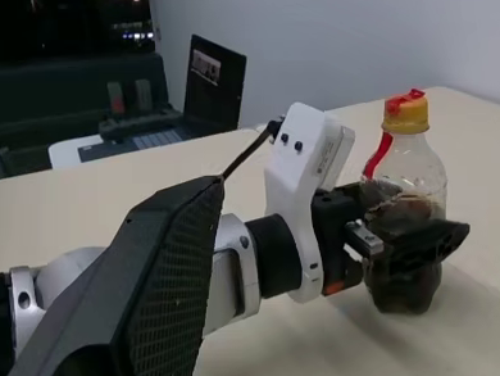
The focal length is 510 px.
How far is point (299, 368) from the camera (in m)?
0.335
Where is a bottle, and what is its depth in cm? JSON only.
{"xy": [405, 175], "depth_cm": 33.4}
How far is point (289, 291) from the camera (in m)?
0.312
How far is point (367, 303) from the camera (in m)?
0.394
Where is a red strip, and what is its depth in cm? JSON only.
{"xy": [385, 143], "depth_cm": 34.4}
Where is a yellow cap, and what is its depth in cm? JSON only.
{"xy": [405, 111], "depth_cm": 33.2}
